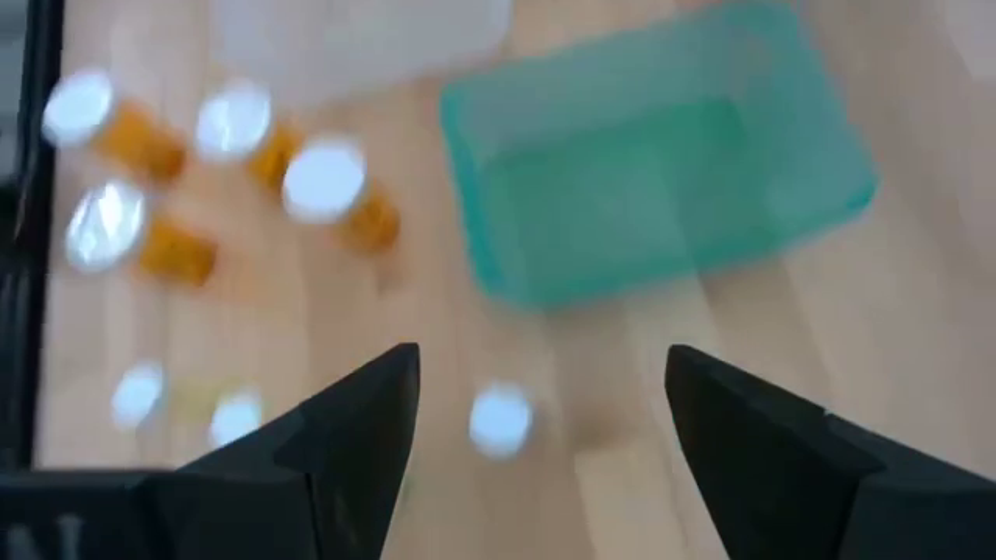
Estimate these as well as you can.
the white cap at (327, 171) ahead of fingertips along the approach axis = 14.8 cm.
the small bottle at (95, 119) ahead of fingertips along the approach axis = 21.1 cm.
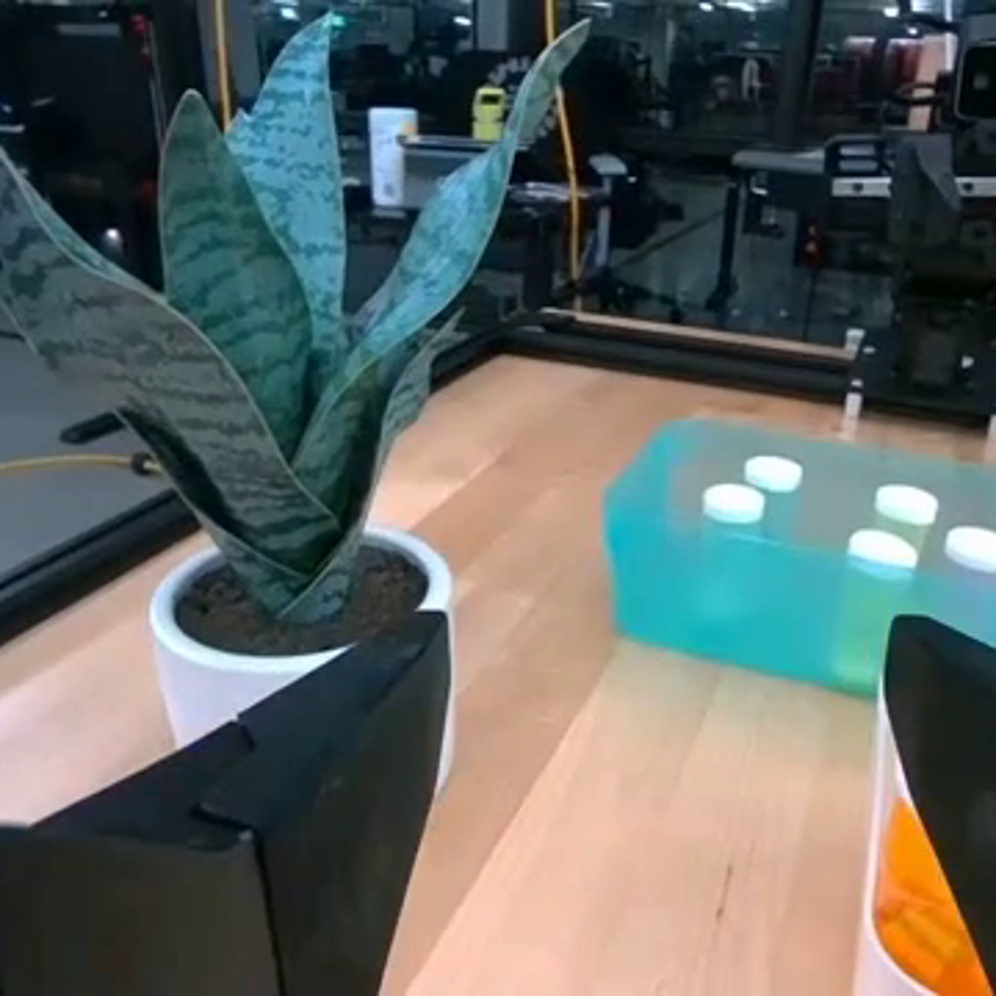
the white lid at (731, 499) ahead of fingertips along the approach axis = 28.9 cm.
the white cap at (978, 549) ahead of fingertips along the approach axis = 26.0 cm.
